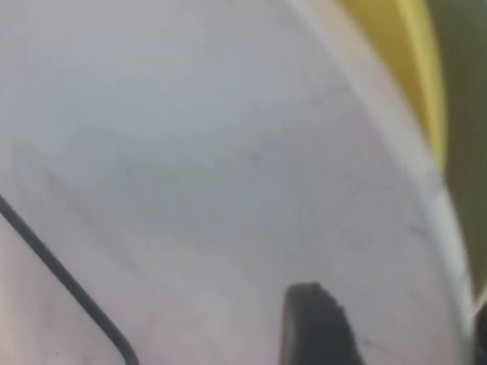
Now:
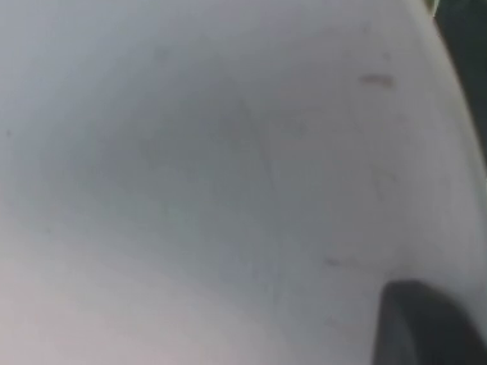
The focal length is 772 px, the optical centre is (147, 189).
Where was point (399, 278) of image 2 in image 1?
moved
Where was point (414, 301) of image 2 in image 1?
on the gripper
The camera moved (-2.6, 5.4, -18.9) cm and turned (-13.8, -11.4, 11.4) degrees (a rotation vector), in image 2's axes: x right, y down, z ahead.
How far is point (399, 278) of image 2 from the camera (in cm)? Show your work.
In image 1: it moved, so can't triangulate
Estimated depth ≈ 12.9 cm
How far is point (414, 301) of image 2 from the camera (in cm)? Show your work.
In image 1: it moves with the camera, so can't triangulate
Estimated depth ≈ 10.6 cm
